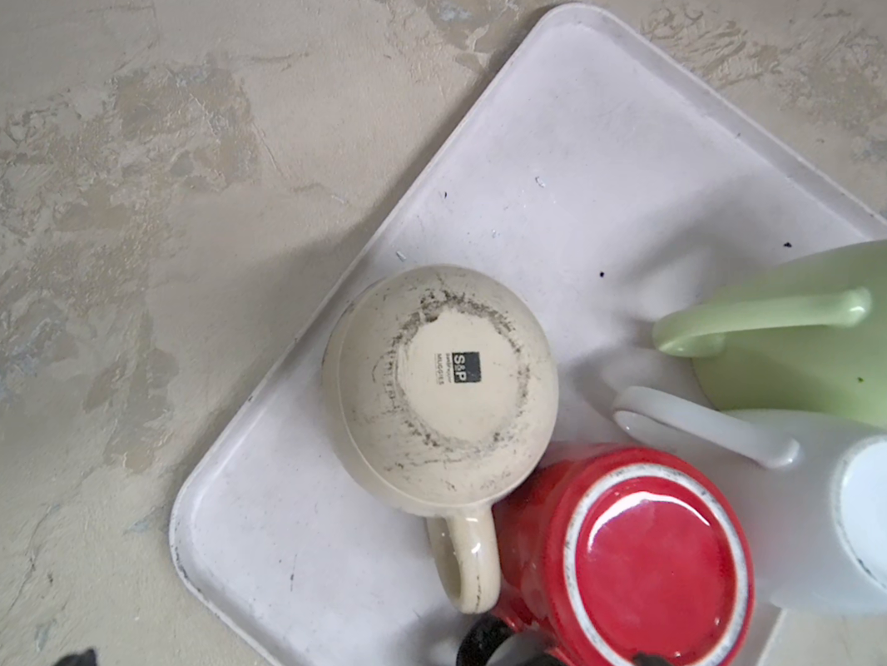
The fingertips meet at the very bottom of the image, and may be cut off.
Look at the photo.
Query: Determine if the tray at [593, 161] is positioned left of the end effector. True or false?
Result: false
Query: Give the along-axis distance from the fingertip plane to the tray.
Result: 10.7 in
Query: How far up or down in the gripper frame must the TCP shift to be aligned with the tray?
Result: 0.6 in up
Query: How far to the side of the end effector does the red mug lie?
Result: 4.2 in to the right
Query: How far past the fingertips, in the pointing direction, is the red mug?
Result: 3.1 in
